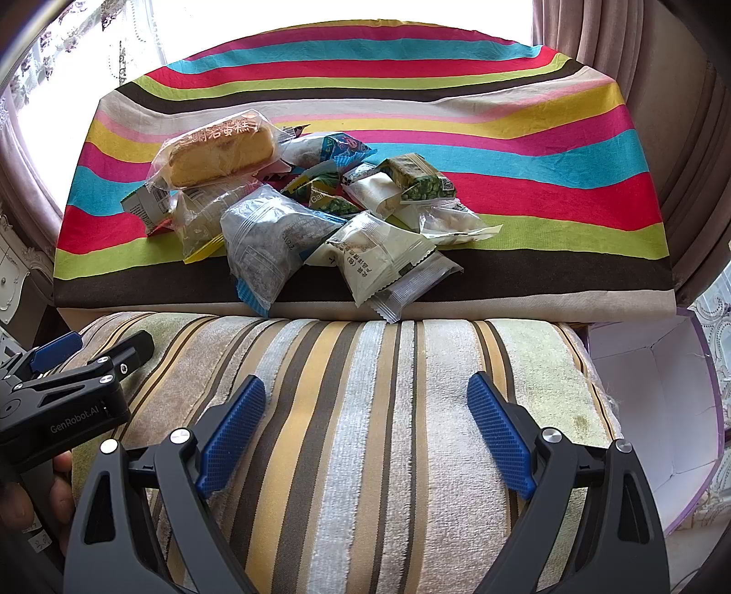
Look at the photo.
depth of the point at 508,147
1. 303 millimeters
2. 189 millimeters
1
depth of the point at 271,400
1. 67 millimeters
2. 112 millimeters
2
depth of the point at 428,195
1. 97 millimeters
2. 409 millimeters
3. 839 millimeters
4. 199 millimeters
4
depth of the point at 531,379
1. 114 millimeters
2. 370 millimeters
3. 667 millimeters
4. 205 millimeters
1
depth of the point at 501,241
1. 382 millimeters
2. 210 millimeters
2
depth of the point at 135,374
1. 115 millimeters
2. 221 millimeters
1
